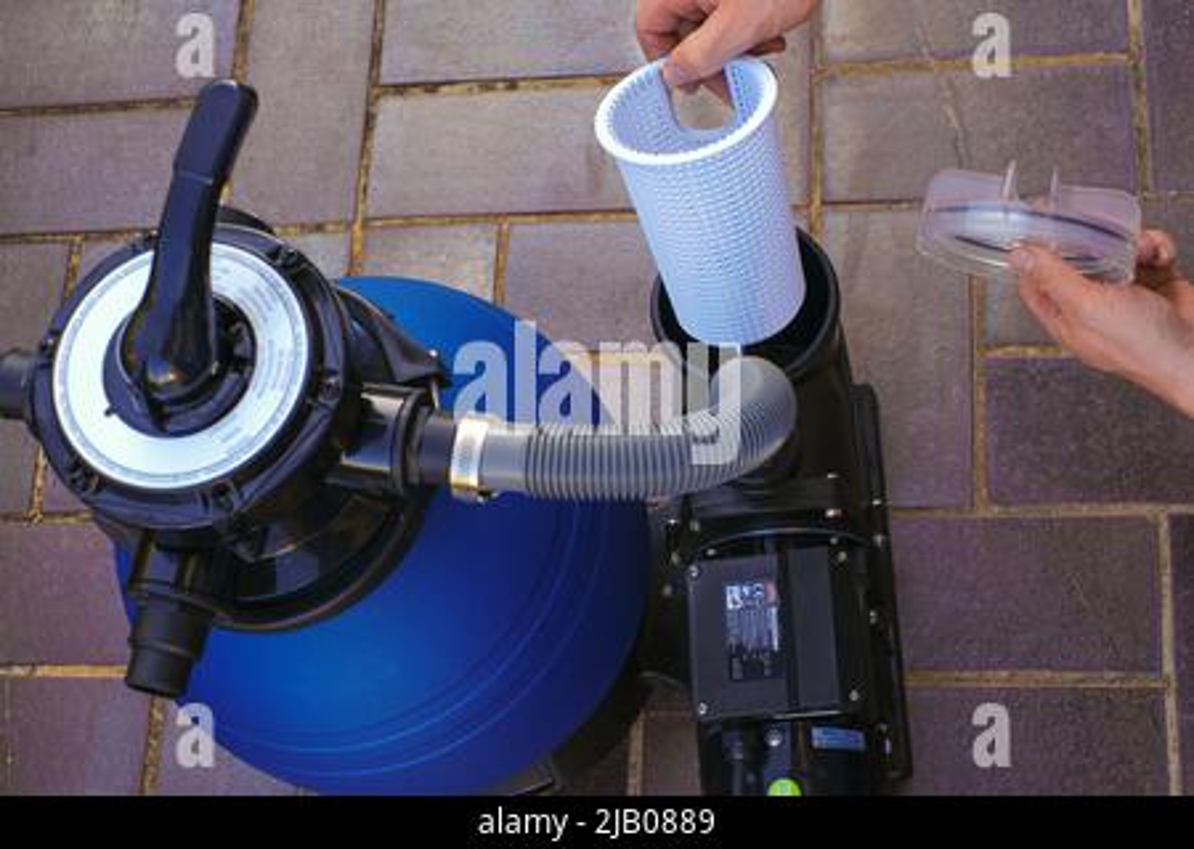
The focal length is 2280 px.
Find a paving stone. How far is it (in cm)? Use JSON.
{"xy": [977, 128], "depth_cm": 175.4}
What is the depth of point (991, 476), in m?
1.67
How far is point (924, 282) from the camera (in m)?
1.72
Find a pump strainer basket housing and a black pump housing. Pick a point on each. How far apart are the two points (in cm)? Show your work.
Pump strainer basket housing: pixel (712, 202), depth ≈ 131.0 cm
Black pump housing: pixel (786, 582), depth ≈ 142.6 cm
Offset across the image ≈ 23.3 cm
Depth offset = 142.6 - 131.0 = 11.6 cm
Distance = √(offset across the image² + depth offset²) = √(23.3² + 11.6²) = 26.0 cm
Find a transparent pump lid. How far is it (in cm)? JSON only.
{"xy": [1012, 221], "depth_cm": 149.8}
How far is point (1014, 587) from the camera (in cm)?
163.3
